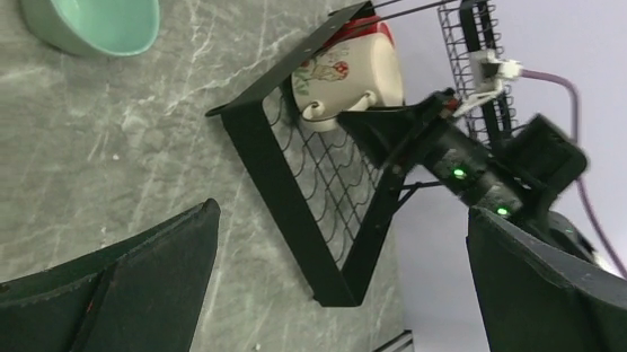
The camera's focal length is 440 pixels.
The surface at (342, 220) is 20 mm above the table.
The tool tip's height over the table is 247 mm.
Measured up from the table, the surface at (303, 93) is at 42 mm.
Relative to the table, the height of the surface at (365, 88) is 122 mm.
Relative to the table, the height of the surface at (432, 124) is 205 mm.
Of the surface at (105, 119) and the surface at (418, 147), the surface at (418, 147) is higher.
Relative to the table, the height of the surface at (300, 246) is 39 mm.
